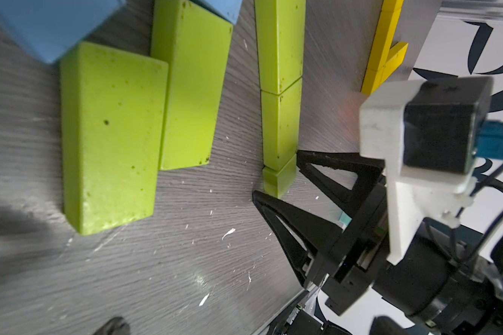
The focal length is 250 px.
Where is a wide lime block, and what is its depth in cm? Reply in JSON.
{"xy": [111, 81], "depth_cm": 8.0}
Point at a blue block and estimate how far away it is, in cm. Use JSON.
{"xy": [48, 7], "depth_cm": 6.2}
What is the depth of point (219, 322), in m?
0.26
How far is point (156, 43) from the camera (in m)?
0.10
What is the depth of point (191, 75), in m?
0.10
